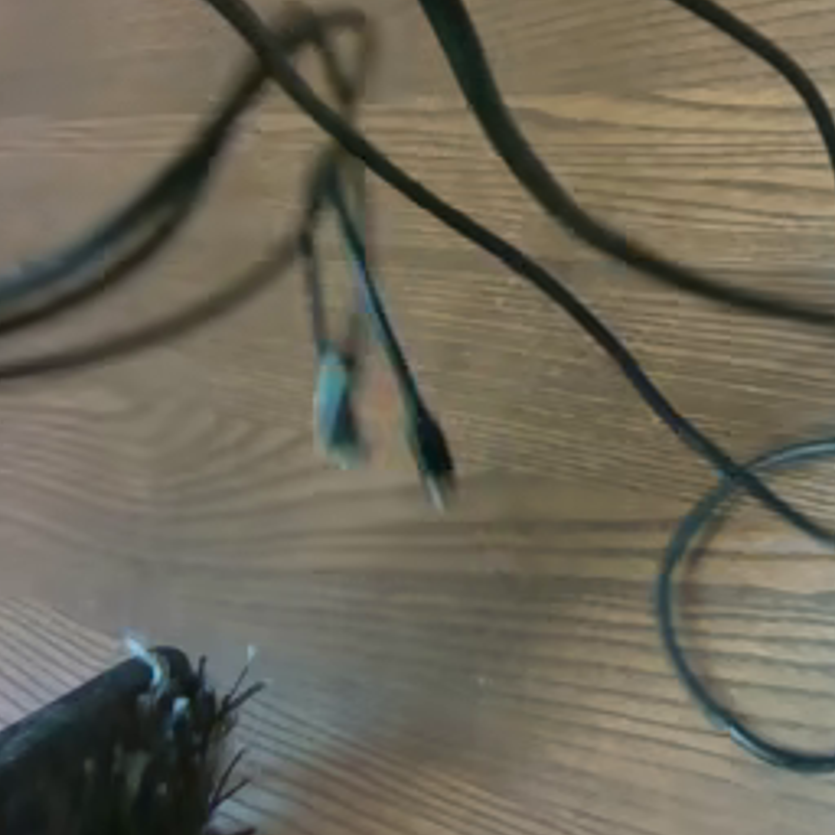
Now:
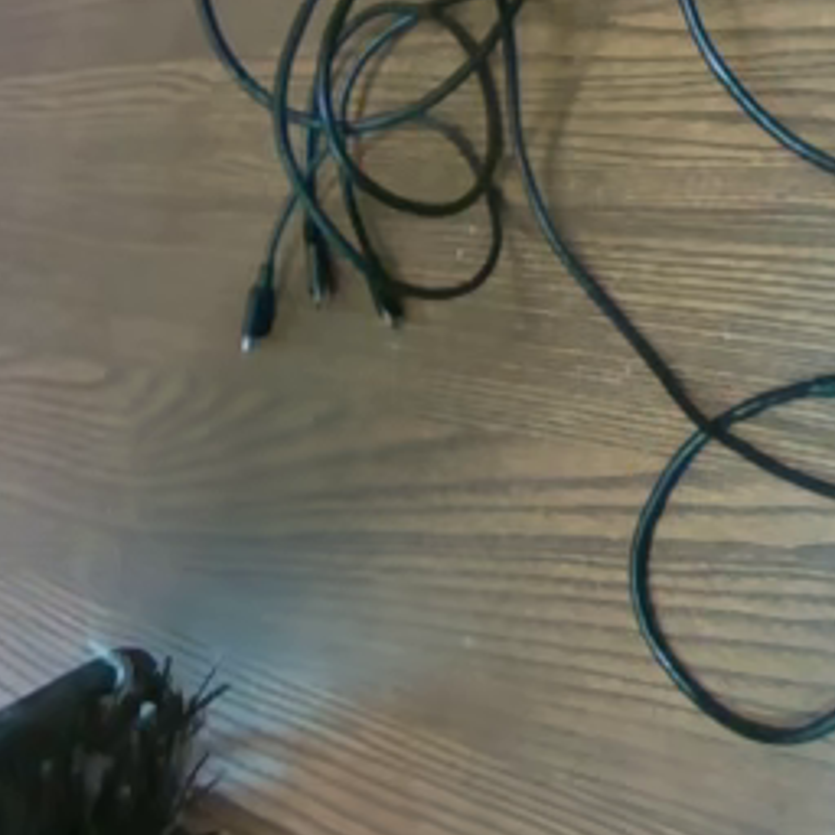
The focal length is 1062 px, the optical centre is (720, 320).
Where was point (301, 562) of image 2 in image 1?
[316, 596]
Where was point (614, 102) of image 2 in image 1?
[659, 168]
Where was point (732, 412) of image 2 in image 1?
[756, 462]
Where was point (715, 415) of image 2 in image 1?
[740, 465]
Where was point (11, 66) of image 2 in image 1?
[65, 110]
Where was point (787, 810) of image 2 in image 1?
out of view
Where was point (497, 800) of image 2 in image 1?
out of view
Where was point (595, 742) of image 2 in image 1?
[602, 781]
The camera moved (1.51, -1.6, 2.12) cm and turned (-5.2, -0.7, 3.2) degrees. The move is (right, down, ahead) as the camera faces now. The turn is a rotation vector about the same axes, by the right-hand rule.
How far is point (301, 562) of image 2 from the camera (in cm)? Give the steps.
Match in image 1: (316, 596)
Lens distortion: small
Corrected for the turn = (316, 596) rotated by (5.2, 0.7, -3.2) degrees = (352, 515)
Disparity in x = 352 − 301 = 51 px
Pixels from centre = 352 − 720 = -368 px
Depth = (focal length × move right − pixels from centre × move ahead) ÷ disparity = (1062 × 1.51 − (-368) × 2.12) ÷ 51 = (1603.62 − (-780.16)) ÷ 51 = 2383.78 ÷ 51 = 46.7 cm
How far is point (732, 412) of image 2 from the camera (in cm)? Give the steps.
Match in image 1: (756, 462)
Lens distortion: small
Corrected for the turn = (756, 462) rotated by (5.2, 0.7, -3.2) degrees = (774, 362)
Disparity in y = 362 − 412 = -50 px
Pixels from centre = 362 − 320 = 42 px
Depth = (focal length × move down − pixels from centre × move ahead) ÷ disparity = (1062 × (-1.6) − 42 × 2.12) ÷ (-50) = (-1699.2 − 89.04) ÷ (-50) = -1788.24 ÷ (-50) = 35.8 cm
